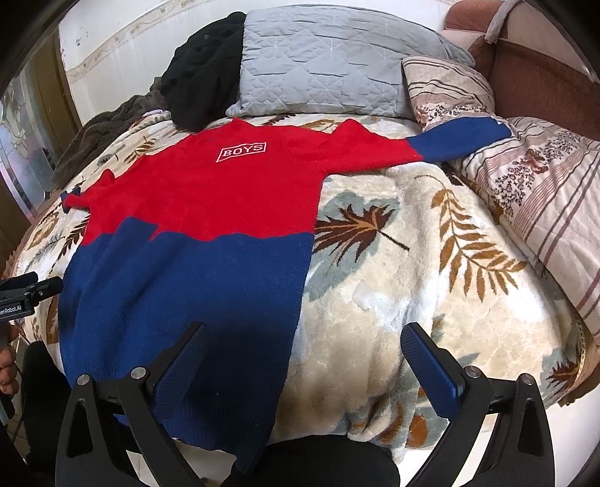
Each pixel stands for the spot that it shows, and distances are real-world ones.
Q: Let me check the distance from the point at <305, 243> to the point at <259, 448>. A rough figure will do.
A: 17cm
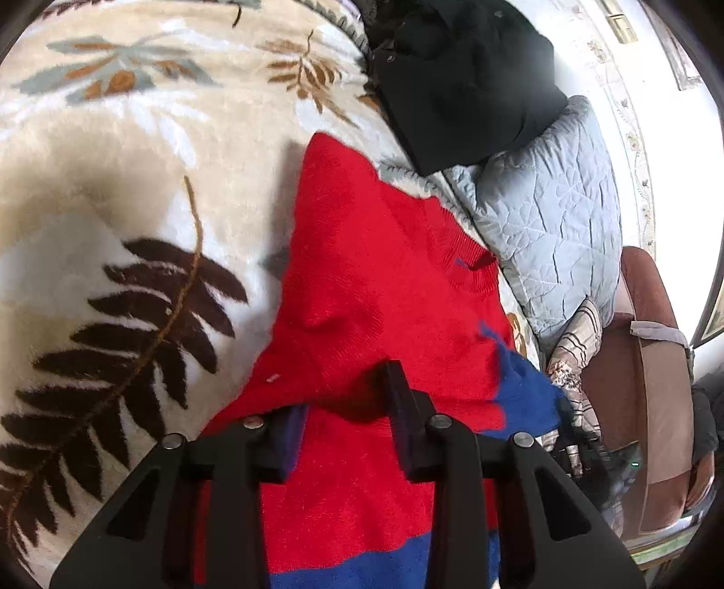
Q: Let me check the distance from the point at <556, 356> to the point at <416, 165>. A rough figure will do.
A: 51cm
